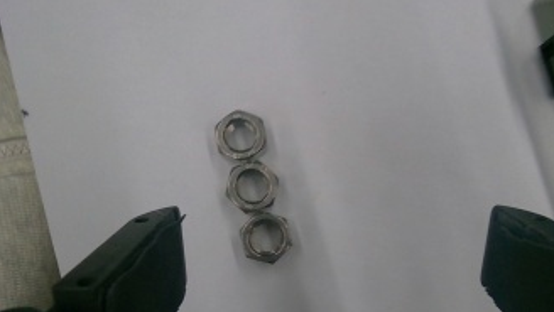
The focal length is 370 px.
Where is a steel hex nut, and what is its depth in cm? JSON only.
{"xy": [262, 255], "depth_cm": 15.8}
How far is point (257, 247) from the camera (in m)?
0.166
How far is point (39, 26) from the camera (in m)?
0.166
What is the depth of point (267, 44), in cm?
17.3
